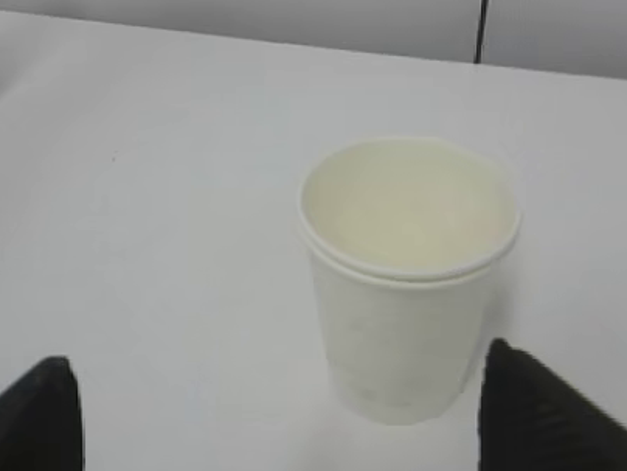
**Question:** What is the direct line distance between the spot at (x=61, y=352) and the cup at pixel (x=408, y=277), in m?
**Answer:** 0.165 metres.

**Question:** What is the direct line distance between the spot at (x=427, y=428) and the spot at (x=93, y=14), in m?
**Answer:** 0.447 metres.

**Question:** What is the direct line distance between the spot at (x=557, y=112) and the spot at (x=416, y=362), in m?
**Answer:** 0.254 metres.

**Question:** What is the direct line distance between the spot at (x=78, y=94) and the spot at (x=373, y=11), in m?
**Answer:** 0.206 metres.

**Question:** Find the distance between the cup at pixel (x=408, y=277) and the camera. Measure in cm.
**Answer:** 22.7 centimetres.

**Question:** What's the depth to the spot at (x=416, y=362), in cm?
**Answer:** 25.8 centimetres.

